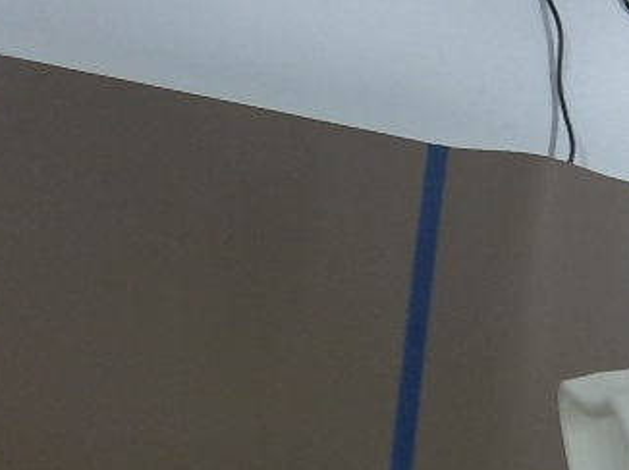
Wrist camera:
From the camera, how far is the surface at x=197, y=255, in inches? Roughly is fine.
17 in.
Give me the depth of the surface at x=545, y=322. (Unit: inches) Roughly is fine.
17 in.
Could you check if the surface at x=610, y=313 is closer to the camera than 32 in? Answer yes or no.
Yes.
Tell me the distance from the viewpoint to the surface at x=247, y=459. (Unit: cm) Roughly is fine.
40 cm.
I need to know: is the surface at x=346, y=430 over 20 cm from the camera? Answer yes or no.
Yes.
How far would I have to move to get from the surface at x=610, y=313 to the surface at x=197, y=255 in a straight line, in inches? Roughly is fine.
8 in.
